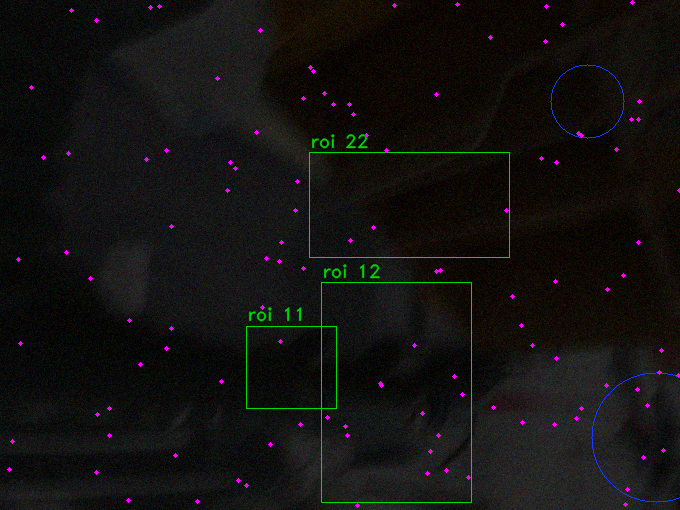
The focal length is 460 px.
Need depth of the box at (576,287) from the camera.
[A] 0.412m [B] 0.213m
[B]
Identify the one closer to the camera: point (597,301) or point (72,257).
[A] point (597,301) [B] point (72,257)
[A]
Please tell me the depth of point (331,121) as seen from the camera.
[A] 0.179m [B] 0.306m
[A]
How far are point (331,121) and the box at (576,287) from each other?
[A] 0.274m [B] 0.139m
[B]
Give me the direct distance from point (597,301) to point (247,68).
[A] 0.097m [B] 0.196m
[B]
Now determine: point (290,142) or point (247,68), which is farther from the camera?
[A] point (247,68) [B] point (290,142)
[B]
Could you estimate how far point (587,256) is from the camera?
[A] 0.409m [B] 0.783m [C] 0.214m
[C]
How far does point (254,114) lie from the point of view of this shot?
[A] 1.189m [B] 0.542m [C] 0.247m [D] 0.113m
[C]
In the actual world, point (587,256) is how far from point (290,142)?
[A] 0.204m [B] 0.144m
[A]
